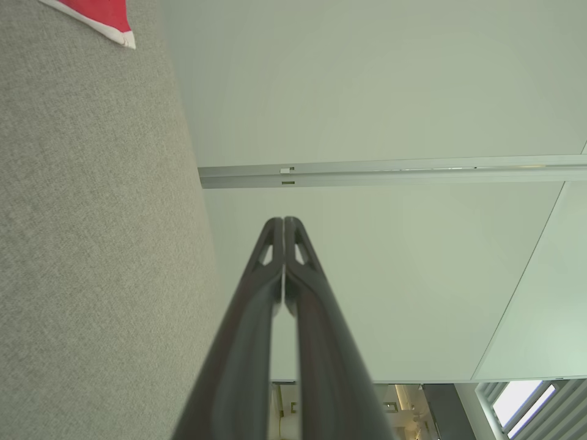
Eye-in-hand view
[request] Looking from the camera, how much further away is the spot at <349, 141> than the spot at <77, 309>?
[1] 545 mm
[2] 956 mm
[reply] [1] 545 mm
[request] Going by depth from the camera, is the spot at <255, 102> the nearer one relative to the spot at <171, 194>?
[1] No
[2] Yes
[reply] [1] No
[request] How far does the spot at <473, 179> sit from the spot at <429, 189>?
[1] 162 mm
[2] 108 mm
[3] 242 mm
[reply] [2] 108 mm
[request] How far are the spot at <171, 194> and the spot at <349, 141> from each other?
[1] 1887 mm
[2] 519 mm
[3] 989 mm
[4] 272 mm
[reply] [2] 519 mm
[request] The spot at <434, 152> is less than 2000 mm from camera, true?
[1] No
[2] Yes
[reply] [2] Yes
[request] How far from the camera would you say the spot at <429, 189> is?
[1] 1721 mm
[2] 801 mm
[reply] [2] 801 mm
